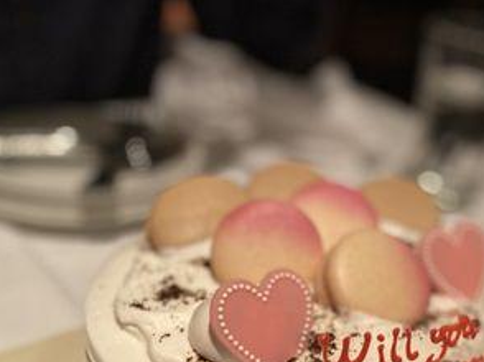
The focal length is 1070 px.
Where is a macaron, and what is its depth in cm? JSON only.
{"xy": [265, 242], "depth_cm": 44.0}
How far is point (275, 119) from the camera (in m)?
0.828
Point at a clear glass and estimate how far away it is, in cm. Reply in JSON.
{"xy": [466, 96], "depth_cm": 74.2}
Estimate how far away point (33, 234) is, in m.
0.628
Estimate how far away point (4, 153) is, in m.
0.627
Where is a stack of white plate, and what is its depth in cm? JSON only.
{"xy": [65, 188], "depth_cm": 61.0}
